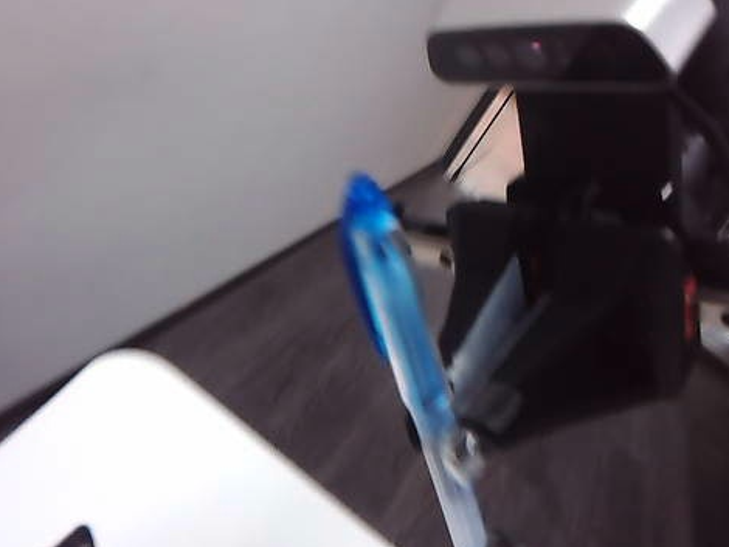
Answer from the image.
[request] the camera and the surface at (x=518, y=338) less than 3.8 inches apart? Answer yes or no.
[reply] No
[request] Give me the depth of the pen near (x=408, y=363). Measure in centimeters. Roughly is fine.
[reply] Roughly 17 centimeters
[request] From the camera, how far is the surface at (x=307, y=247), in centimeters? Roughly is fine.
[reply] Roughly 232 centimeters
